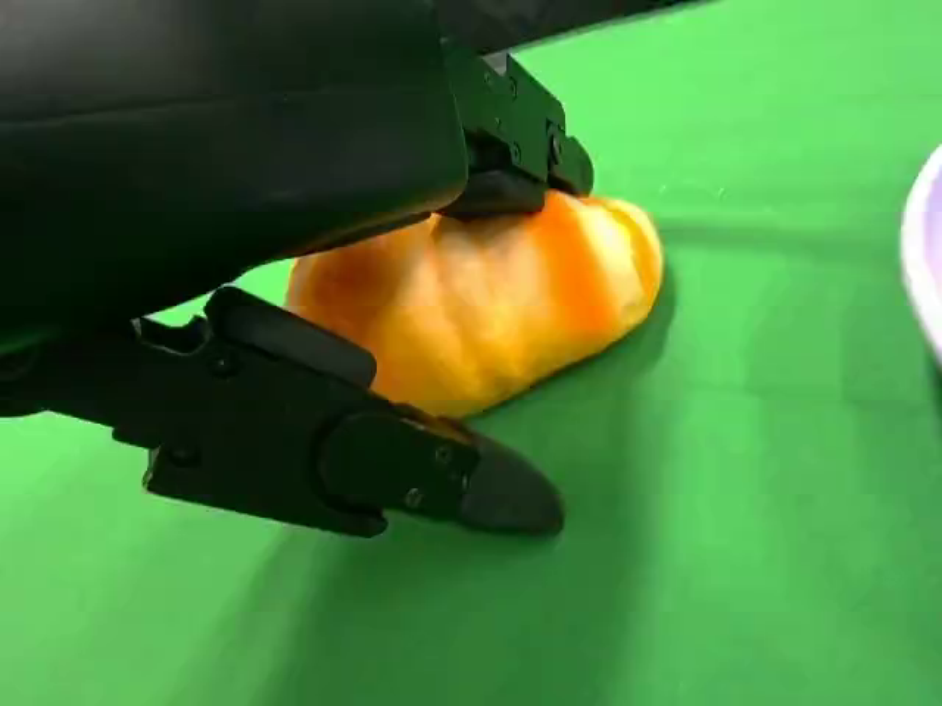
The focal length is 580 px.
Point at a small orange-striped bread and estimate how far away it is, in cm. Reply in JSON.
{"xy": [501, 309], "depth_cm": 13.5}
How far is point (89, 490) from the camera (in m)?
0.209
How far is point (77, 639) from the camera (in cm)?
15.2
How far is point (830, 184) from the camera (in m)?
0.164
